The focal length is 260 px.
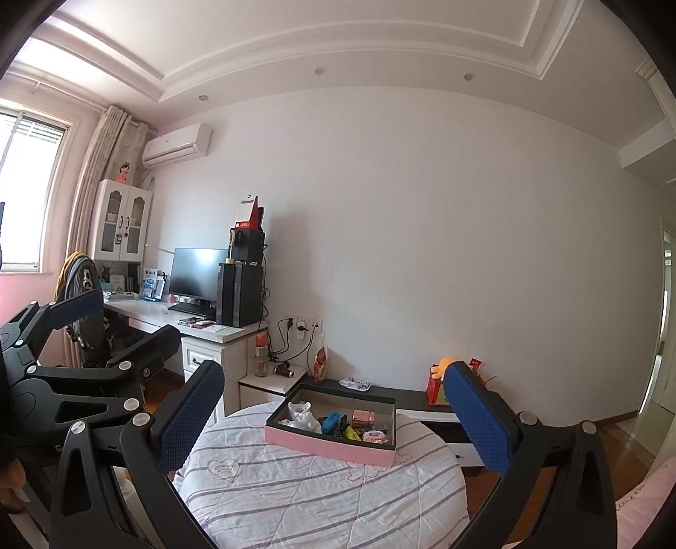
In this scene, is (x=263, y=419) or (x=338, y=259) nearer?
(x=263, y=419)

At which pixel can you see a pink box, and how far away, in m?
(320, 443), 0.455 m

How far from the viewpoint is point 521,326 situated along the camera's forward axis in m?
1.41

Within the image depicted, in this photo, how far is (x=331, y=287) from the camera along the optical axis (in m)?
1.66

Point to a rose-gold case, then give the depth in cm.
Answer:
[364, 418], 56.8 cm

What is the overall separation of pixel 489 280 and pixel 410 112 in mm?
1303

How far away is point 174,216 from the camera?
1968 mm

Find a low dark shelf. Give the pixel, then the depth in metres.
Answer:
[414,398], 1.400 metres

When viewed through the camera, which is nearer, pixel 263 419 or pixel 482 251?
pixel 263 419

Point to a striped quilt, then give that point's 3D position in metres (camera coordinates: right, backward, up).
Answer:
[294,496], at (-0.071, -0.322, -0.372)

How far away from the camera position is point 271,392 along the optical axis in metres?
1.31

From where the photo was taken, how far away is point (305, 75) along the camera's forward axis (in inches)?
62.13

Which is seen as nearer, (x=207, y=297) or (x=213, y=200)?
(x=207, y=297)

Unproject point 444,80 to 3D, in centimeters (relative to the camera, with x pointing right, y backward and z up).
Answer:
(79.0, -143.4, 144.2)

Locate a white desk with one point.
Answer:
(166, 315)

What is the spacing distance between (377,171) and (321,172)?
14.80 inches

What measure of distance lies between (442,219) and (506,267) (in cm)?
53.5

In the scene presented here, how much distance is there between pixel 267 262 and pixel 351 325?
27.74 inches

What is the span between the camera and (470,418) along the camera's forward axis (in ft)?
0.28

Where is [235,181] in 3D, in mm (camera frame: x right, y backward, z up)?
(-791, -1848, 728)

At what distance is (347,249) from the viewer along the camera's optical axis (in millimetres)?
1653

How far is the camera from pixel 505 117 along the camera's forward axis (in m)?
1.46
